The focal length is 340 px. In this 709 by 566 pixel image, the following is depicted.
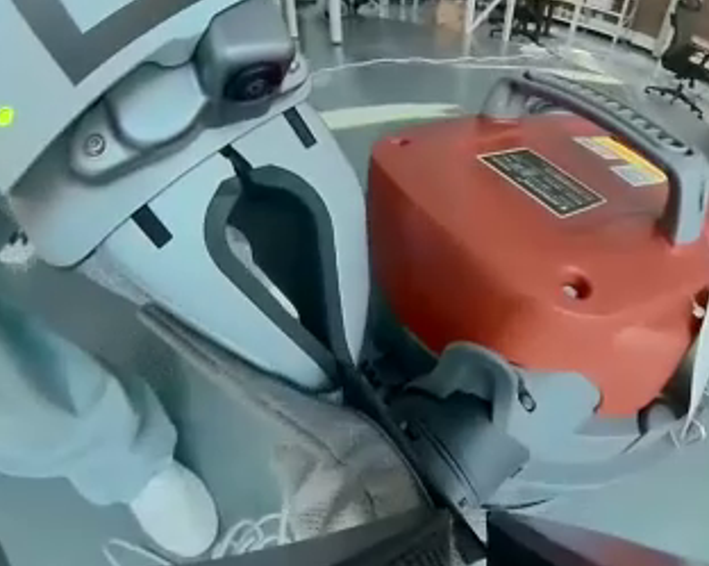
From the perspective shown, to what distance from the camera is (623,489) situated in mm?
314

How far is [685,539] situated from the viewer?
0.789 ft

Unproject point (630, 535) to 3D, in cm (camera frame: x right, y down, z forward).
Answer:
(34.6, 33.3, 27.4)

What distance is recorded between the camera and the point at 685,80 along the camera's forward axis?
2133 mm

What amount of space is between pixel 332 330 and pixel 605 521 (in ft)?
1.508

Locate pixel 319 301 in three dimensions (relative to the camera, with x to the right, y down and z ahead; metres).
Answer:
(-0.015, 0.008, 0.155)

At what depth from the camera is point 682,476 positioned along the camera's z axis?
296mm

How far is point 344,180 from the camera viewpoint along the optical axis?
0.494 feet

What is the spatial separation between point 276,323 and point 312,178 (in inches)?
2.31

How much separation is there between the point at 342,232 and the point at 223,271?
51 mm

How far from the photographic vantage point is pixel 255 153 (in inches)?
5.17

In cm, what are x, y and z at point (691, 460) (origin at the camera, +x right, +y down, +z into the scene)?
(49.8, 26.1, 30.5)

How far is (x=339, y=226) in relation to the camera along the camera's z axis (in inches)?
5.87

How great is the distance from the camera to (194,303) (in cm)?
11.9

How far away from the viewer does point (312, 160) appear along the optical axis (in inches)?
5.62
